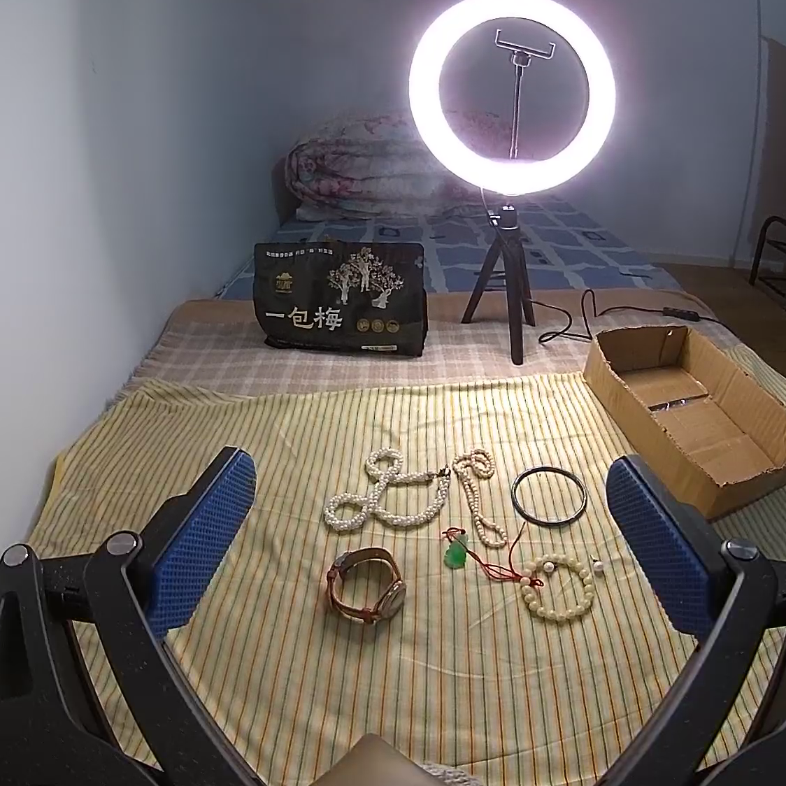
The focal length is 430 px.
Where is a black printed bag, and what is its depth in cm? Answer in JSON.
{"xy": [333, 296], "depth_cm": 55.7}
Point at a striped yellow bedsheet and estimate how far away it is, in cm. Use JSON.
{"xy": [484, 687], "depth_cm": 21.2}
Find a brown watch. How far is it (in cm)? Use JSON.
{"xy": [391, 599], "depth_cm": 26.2}
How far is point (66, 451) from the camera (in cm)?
34.9
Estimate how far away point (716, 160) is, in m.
1.661
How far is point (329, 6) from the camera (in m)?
1.284
